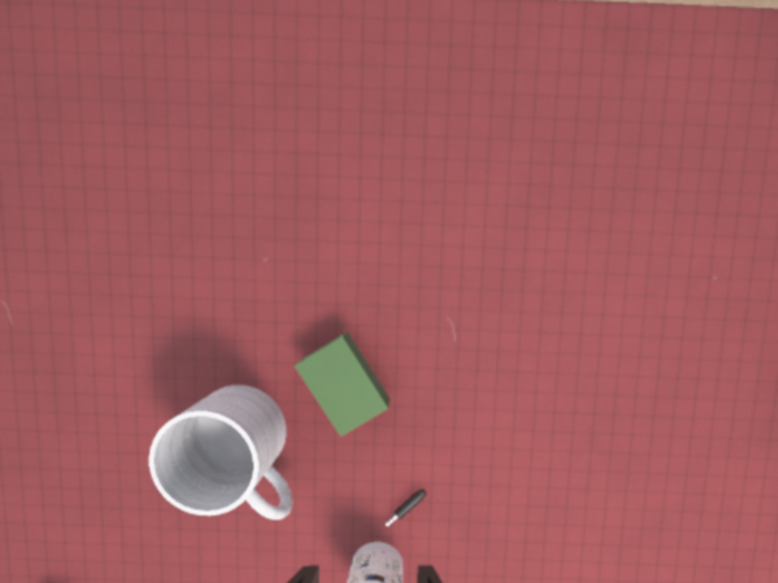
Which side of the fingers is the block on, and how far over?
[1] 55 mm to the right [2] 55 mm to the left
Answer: 2
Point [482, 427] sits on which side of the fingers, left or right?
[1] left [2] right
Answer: 2
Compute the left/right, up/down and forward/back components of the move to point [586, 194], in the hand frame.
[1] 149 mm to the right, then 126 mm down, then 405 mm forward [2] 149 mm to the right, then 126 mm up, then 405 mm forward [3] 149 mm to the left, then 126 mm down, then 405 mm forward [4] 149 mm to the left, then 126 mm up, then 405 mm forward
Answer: 2
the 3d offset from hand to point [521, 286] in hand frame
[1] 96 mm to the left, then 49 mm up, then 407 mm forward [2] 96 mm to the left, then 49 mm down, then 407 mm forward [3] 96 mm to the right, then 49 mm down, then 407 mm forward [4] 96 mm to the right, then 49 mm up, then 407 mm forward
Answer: 4
